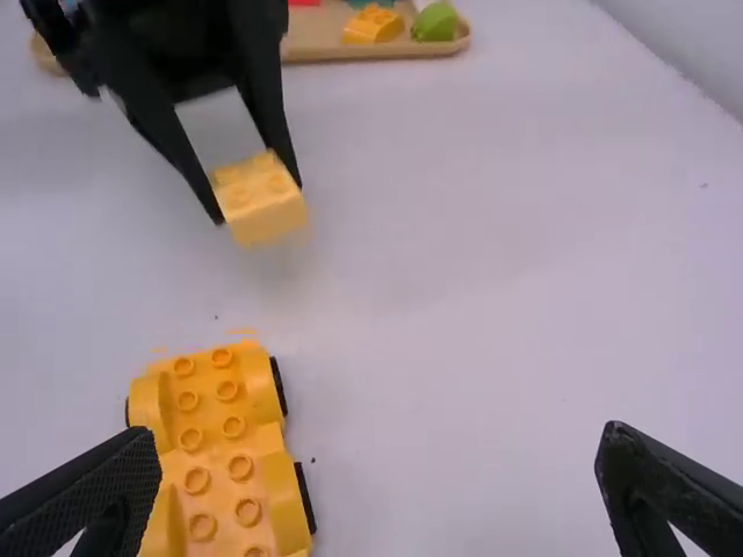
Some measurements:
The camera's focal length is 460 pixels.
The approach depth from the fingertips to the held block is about 11.1 cm.
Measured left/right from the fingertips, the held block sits 4.7 cm left.
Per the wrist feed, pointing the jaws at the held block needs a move up.
